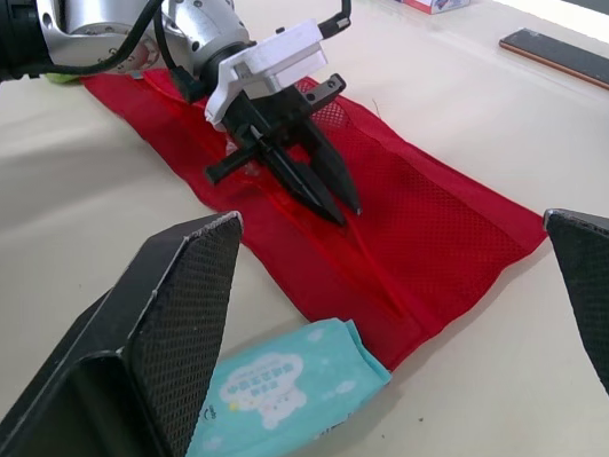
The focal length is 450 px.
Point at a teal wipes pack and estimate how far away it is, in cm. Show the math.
Pixel: (277, 395)
Endpoints: (251, 349), (294, 449)
Span in pixels = √((294 - 251)² + (449 - 349)²) = 109 px
True span ≈ 5.1 cm
Depth = focal length × true span / span in pixels = 450 × 5.1 / 109 = 21.1 cm
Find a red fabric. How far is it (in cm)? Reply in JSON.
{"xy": [434, 236], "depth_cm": 30.9}
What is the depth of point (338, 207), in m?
0.32
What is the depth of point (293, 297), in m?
0.27
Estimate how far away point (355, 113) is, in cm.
42.0
